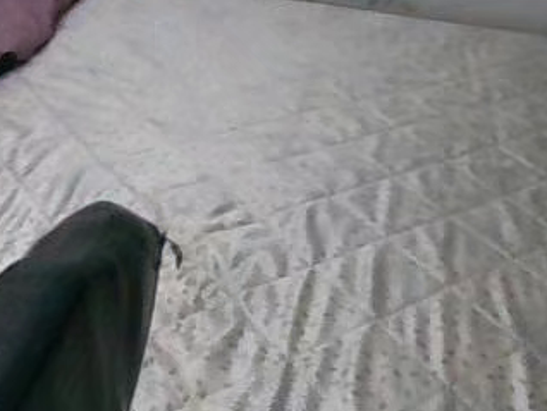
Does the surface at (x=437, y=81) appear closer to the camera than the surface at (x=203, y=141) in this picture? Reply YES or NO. NO.
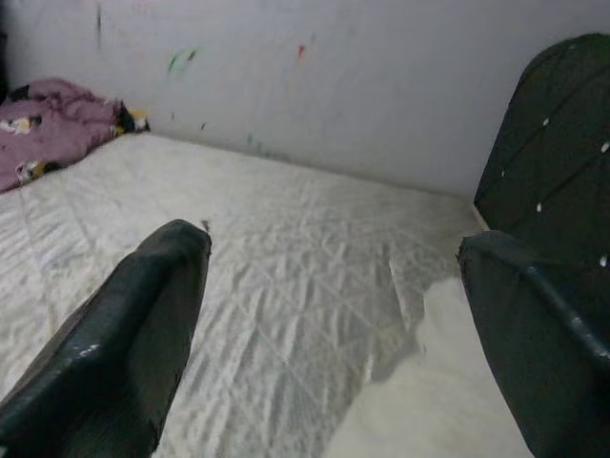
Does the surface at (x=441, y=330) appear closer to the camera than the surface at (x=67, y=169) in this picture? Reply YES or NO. YES.
